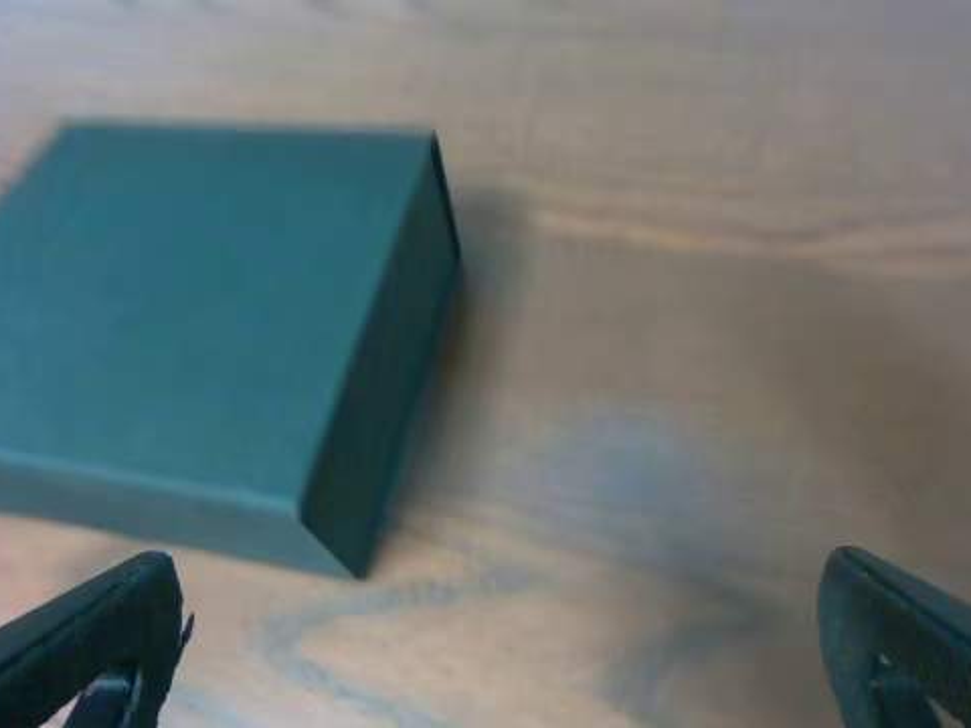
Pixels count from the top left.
Q1. Should the end effector go left or right so it's aligned with the dark Eclipse box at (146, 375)? Tell me briefly.
A1. Left.

Q2. Distance from the jaw tips to the dark Eclipse box along the approach axis? [meters] Tell me briefly.
A2. Close to 0.140m.

